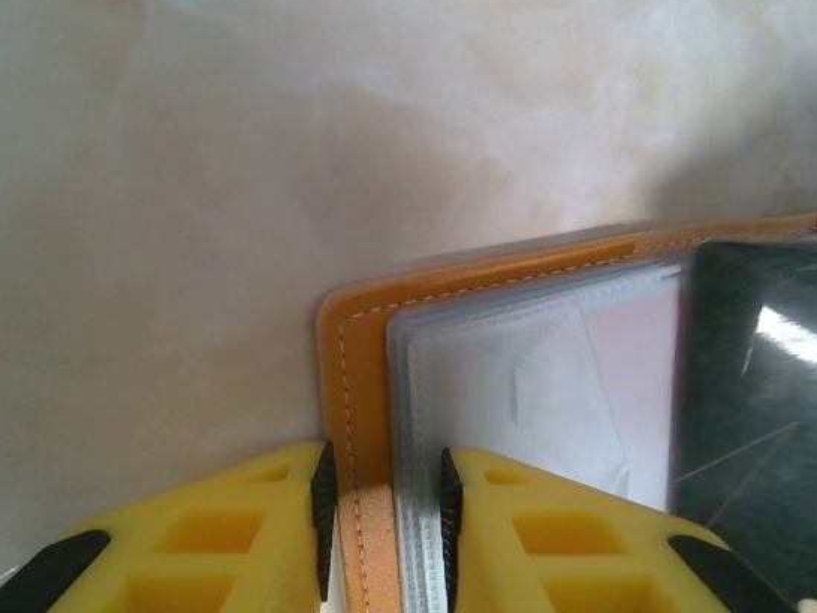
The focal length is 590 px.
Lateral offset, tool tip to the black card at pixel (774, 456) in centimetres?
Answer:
right 6.8 centimeters
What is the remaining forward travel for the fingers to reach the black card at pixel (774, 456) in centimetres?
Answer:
0.8 centimeters
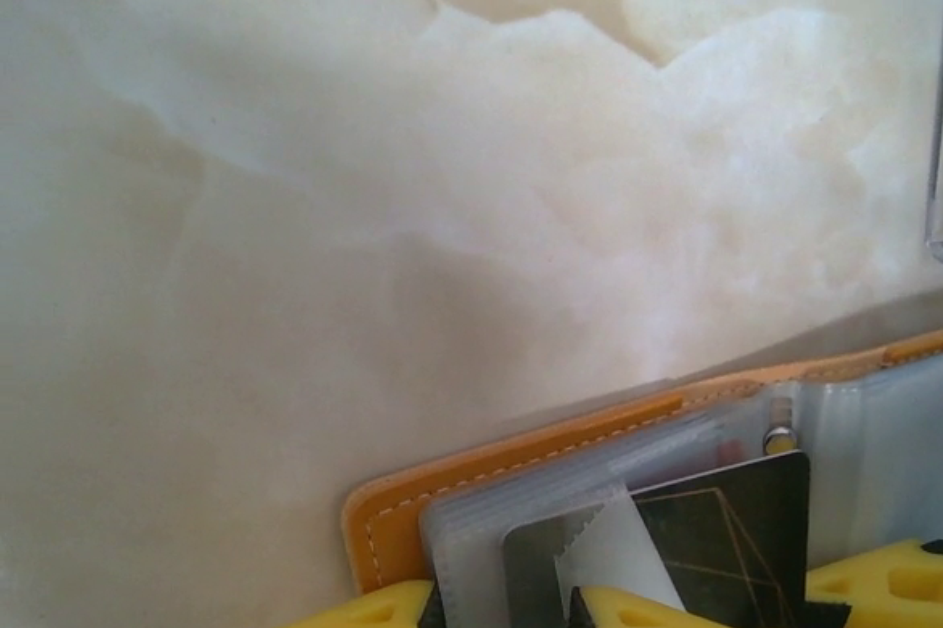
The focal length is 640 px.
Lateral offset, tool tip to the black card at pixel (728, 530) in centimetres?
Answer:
right 3.5 centimeters
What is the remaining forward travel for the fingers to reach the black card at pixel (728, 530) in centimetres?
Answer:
1.2 centimeters
